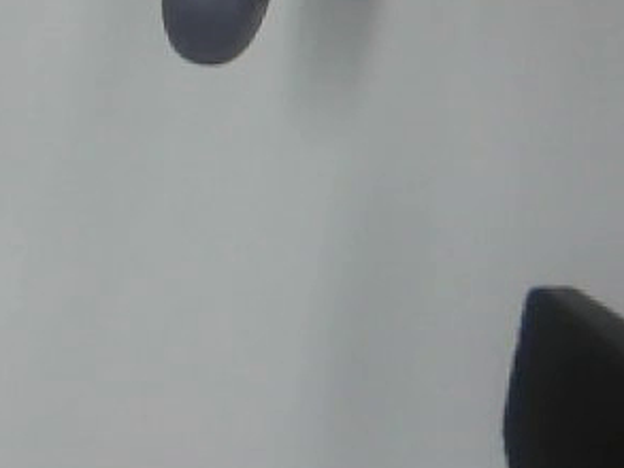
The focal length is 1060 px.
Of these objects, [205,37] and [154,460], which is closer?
[205,37]

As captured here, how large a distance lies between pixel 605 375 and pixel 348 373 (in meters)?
0.279

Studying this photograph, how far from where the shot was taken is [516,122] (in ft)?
1.295

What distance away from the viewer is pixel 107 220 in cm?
38.4

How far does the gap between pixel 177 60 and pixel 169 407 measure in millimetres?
125

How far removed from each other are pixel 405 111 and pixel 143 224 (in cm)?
10.4

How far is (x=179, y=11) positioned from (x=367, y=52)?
5.60 inches

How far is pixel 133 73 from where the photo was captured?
15.32 inches

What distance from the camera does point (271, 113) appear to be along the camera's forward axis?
39.0 centimetres

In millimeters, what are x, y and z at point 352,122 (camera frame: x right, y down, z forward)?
(15, -41, 392)

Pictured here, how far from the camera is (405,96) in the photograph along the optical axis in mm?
393

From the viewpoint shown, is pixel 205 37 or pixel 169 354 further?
pixel 169 354

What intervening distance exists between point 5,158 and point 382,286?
0.144 meters

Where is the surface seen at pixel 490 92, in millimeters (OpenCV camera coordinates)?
(64, -52, 395)

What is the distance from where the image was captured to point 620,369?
4.14 inches

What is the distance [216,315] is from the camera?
38.3cm

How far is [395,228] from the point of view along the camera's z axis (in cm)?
38.9

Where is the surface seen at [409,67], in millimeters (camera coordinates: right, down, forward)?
(36, -61, 395)

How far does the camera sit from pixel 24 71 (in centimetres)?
38.7

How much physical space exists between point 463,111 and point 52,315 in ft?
0.542
